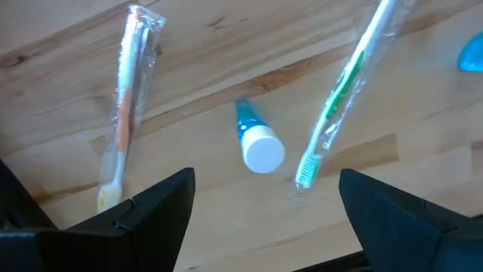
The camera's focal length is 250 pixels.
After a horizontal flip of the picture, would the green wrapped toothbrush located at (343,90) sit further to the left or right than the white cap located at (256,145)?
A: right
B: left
B
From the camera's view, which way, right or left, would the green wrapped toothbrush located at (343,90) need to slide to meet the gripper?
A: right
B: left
B
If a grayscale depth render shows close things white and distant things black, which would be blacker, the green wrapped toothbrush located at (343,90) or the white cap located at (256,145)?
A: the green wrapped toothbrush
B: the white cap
A
